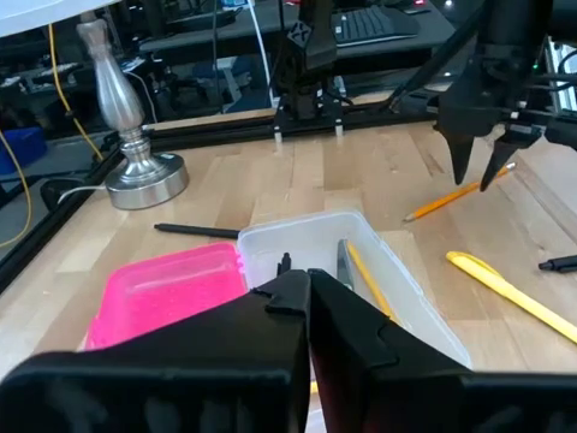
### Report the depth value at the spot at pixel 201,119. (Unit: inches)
Roughly 33.5 inches.

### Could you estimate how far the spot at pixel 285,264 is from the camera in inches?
Somewhere near 15.8 inches.

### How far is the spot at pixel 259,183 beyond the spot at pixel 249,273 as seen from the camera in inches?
8.5 inches.

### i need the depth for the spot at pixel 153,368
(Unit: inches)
1.4 inches from the camera.

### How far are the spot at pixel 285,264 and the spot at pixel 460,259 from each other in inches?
About 6.6 inches apart.

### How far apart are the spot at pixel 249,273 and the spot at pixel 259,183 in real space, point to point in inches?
~9.5 inches

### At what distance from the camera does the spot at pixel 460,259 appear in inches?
Its depth is about 15.0 inches.

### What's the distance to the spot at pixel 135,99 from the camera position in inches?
I'd estimate 21.2 inches.

